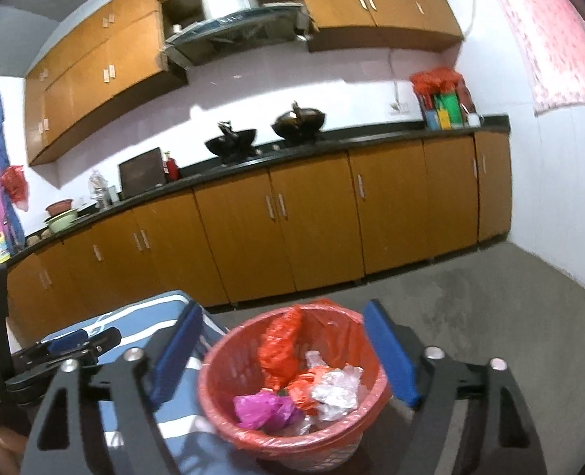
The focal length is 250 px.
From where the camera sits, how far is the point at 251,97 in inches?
57.47

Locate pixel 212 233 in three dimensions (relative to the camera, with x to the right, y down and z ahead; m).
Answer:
(-0.389, -0.022, 1.170)

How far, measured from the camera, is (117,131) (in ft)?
4.827

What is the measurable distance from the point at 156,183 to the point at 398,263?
5.433ft

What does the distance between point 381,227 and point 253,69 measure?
1323 millimetres

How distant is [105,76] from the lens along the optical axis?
39.37 inches

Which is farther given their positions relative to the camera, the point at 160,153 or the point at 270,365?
the point at 160,153

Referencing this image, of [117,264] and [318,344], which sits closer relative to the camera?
[318,344]

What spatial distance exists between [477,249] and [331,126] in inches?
49.61

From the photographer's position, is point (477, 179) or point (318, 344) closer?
point (318, 344)

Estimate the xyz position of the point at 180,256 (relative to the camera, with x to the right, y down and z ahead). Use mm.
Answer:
(-586, 100, 1205)

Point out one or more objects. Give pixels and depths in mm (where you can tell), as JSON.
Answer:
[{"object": "bin", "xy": [225, 380], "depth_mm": 341}, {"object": "pink bag", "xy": [262, 409], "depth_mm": 254}, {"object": "clear plastic bag", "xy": [334, 389]}]

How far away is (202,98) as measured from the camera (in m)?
1.445

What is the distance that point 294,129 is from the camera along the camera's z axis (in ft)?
4.061

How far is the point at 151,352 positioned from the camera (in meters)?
0.075

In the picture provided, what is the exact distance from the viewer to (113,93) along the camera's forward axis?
105.8cm

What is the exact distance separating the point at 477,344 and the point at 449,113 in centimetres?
142.1

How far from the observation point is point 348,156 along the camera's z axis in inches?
42.16
